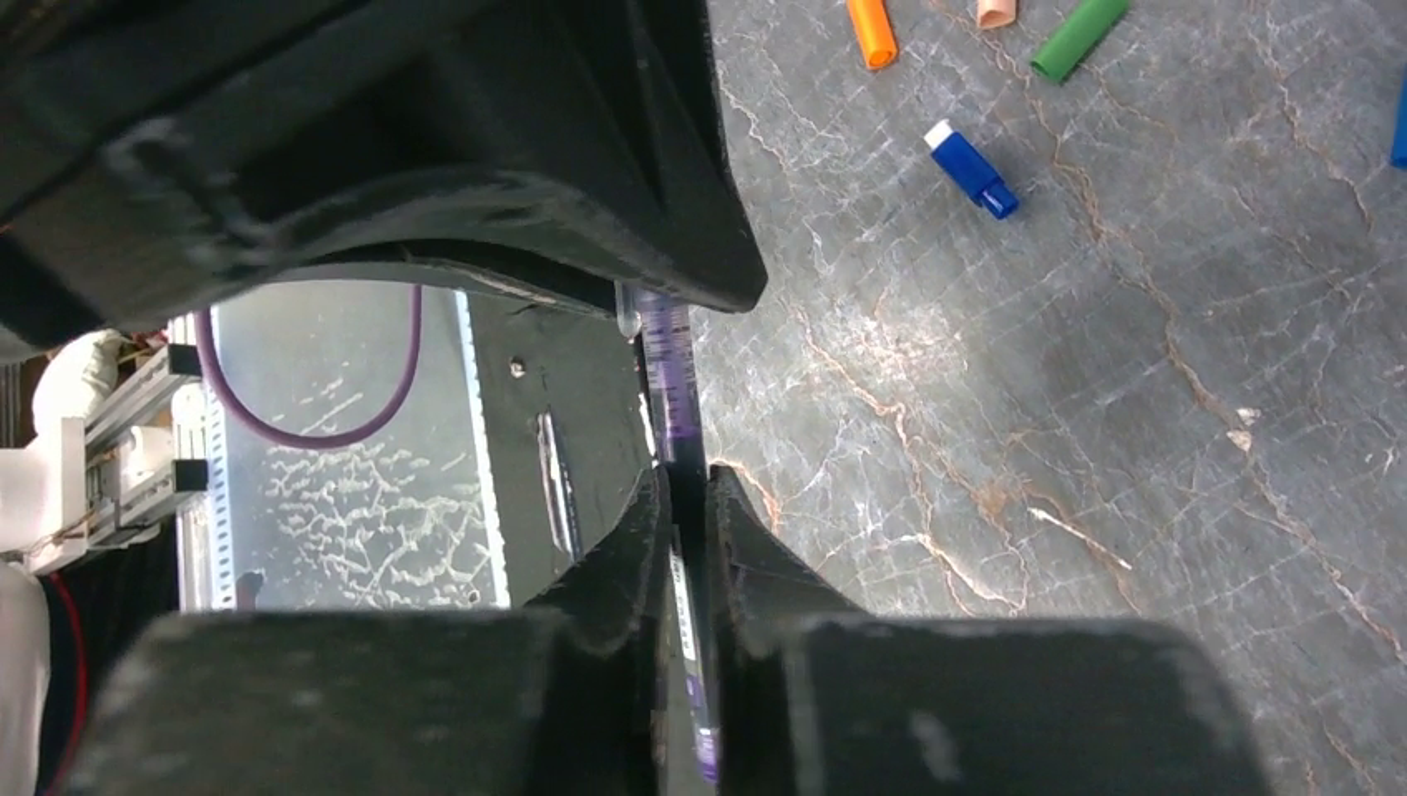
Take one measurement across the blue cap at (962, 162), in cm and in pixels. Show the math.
Physical span: about 4.0 cm
Edges: (933, 130), (1009, 213)
Span in the image = sqrt((1009 - 933)^2 + (213 - 130)^2) = 113 px
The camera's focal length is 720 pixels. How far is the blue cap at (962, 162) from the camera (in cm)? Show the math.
Depth = focal length * physical span / span in the image = 720 * 4.0 / 113 = 25.5 cm
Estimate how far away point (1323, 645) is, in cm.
19.4
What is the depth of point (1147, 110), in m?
0.225
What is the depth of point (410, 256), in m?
0.105
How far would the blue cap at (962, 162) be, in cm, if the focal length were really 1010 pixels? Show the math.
Depth = focal length * physical span / span in the image = 1010 * 4.0 / 113 = 35.8 cm
